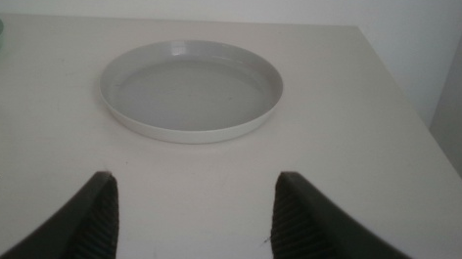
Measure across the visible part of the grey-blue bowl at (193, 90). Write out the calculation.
Real size: about 18.1 cm
Edge pixels: (101, 92), (282, 92)
Size in pixels = 282 - 101 = 181 px
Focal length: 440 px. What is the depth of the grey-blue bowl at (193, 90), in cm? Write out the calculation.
Depth = focal length * real size / size in pixels = 440 * 18.1 / 181 = 44.0 cm
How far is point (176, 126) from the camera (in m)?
0.411
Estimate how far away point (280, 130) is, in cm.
40.7
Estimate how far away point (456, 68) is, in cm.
61.8
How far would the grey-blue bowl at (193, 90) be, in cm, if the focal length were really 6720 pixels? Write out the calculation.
Depth = focal length * real size / size in pixels = 6720 * 18.1 / 181 = 672.0 cm
